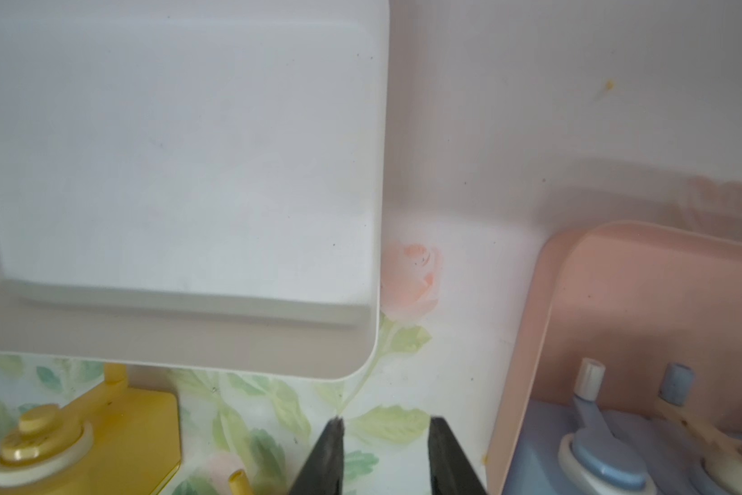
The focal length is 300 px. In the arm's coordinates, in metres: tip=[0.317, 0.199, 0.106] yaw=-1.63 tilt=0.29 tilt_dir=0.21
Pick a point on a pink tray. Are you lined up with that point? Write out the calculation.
Pink tray: at (639, 294)
Spot straight below the gripper: (400, 312)
Gap right in the picture ≈ 0.139 m
Gap up in the picture ≈ 0.015 m
Picture right, in the arm's axes = (cos(yaw), sin(yaw)) = (cos(-1.63), sin(-1.63)) = (-0.059, -0.998)
Picture up, in the arm's axes = (-sin(yaw), cos(yaw)) = (0.998, -0.059)
Move = gap right · picture right + gap up · picture up = 0.139 · (-0.059, -0.998) + 0.015 · (0.998, -0.059) = (0.007, -0.140) m
New position = tip + move = (0.317, 0.199) + (0.007, -0.140) = (0.324, 0.059) m
Distance to move = √(0.007² + (-0.140)²) = 0.140 m
Lined up (within 0.02 m)? 0.140 ≥ 0.02, so no
